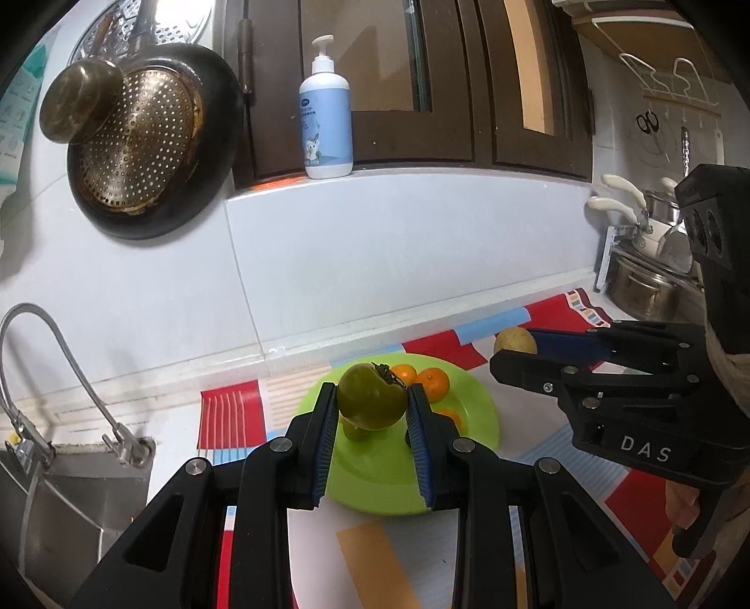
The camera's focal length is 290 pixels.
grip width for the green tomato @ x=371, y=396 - 0.03 metres.
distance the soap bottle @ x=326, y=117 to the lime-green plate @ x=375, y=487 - 0.38 metres.
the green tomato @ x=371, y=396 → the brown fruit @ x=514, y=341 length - 0.08 metres.
